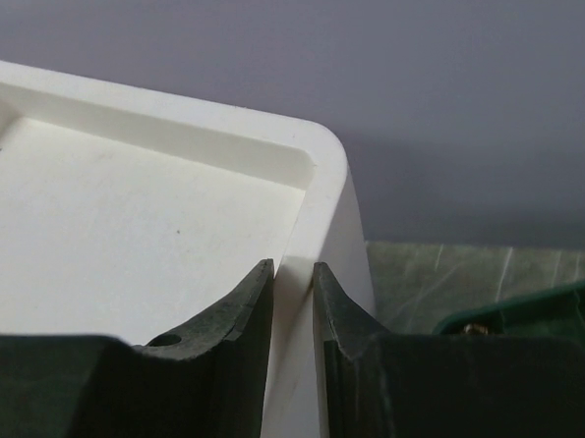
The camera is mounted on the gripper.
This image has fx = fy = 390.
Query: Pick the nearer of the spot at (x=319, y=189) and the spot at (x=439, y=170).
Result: the spot at (x=319, y=189)
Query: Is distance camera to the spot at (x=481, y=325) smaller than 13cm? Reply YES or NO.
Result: NO
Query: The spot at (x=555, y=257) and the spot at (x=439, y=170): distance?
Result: ~18.3cm
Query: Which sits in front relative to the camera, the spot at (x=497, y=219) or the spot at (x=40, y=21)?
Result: the spot at (x=40, y=21)
